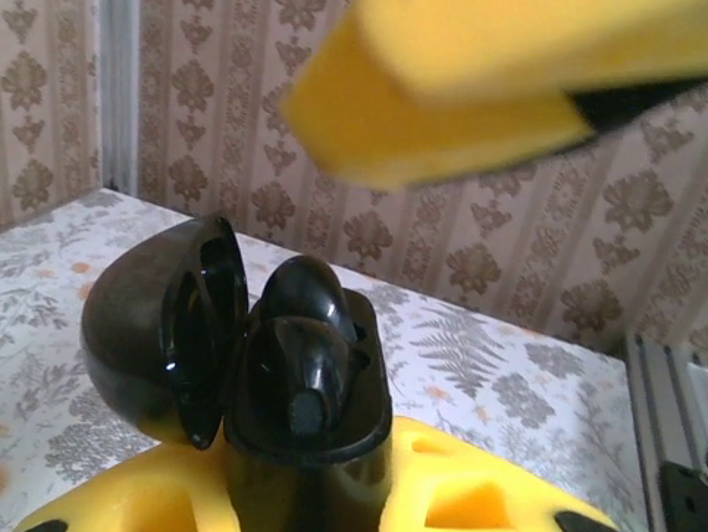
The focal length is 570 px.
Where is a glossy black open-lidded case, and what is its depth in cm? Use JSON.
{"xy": [288, 372], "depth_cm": 6.4}
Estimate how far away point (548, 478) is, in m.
0.457
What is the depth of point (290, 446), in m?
0.061
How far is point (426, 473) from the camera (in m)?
0.070
